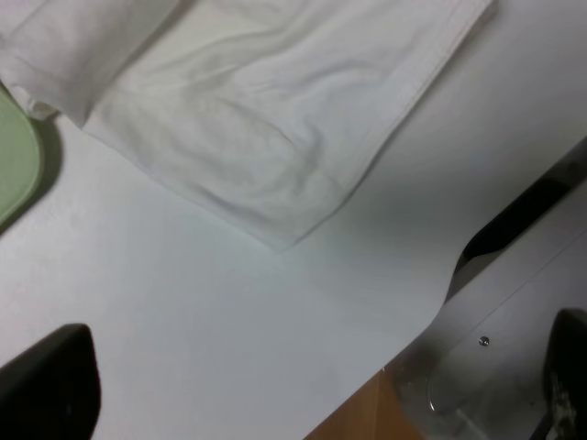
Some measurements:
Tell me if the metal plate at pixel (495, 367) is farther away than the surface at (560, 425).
Yes
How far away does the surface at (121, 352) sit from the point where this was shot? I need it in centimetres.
32.5 centimetres from the camera.
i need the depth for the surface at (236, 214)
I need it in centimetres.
About 31.8 centimetres from the camera.
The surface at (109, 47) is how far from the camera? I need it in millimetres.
I'd say 278 millimetres.
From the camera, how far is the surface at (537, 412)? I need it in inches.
21.4 inches from the camera.
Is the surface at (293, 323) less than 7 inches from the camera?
No
